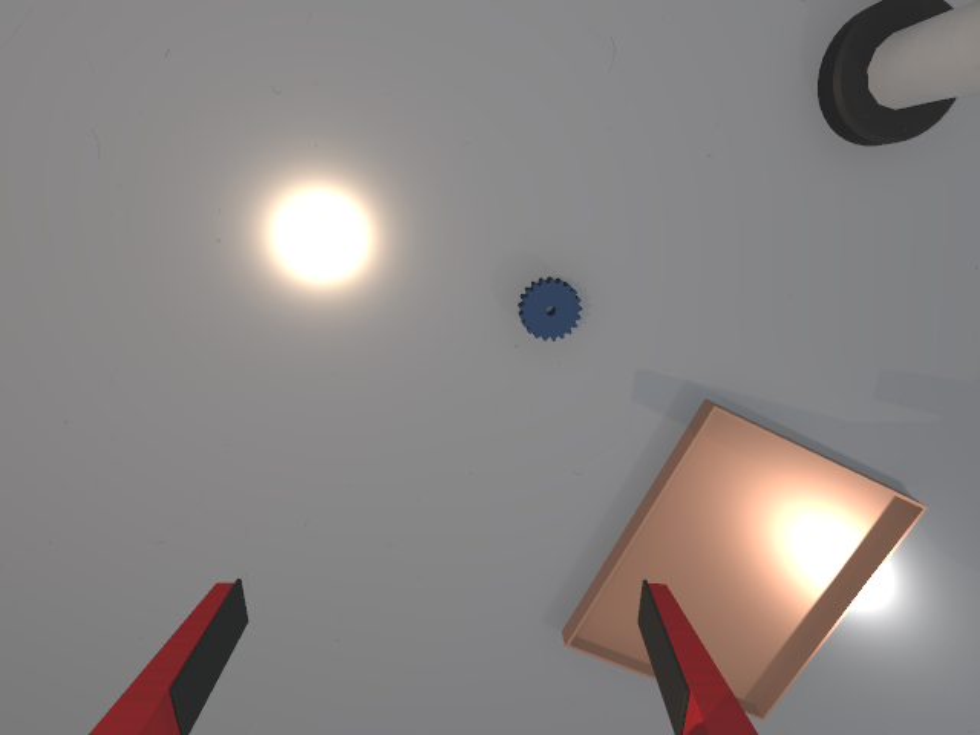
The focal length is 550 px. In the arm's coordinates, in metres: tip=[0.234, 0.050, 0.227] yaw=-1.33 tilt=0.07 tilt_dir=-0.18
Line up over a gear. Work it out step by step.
Gear: at (555, 317)
Going straight down, the gripper lands at: (461, 336)
Gap right in the image ~ 0.068 m
Gap up in the image ~ 0.017 m
Image right, in the arm's axes = (cos(yaw), sin(yaw)) = (cos(-1.33), sin(-1.33)) = (0.238, -0.971)
Image up, in the arm's axes = (-sin(yaw), cos(yaw)) = (0.971, 0.238)
Move = gap right * image right + gap up * image up = 0.068 * (0.238, -0.971) + 0.017 * (0.971, 0.238) = (0.033, -0.062) m
Target = tip + move = (0.234, 0.050) + (0.033, -0.062) = (0.267, -0.012) m
Length of the move = sqrt(0.033**2 + (-0.062)**2) = 0.070 m
Lined up before moving (within 0.02 m)? 0.070 >= 0.02, so no
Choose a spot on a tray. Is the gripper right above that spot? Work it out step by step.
Tray: at (744, 555)
Going straight down, the gripper lands at: (461, 336)
Gap right in the image ~ 0.244 m
Gap up in the image ~ -0.196 m
Image right, in the arm's axes = (cos(yaw), sin(yaw)) = (cos(-1.33), sin(-1.33)) = (0.238, -0.971)
Image up, in the arm's axes = (-sin(yaw), cos(yaw)) = (0.971, 0.238)
Move = gap right * image right + gap up * image up = 0.244 * (0.238, -0.971) + (-0.196) * (0.971, 0.238) = (-0.132, -0.284) m
Target = tip + move = (0.234, 0.050) + (-0.132, -0.284) = (0.102, -0.234) m
Length of the move = sqrt((-0.132)**2 + (-0.284)**2) = 0.313 m
Lined up (within 0.02 m)? 0.313 >= 0.02, so no
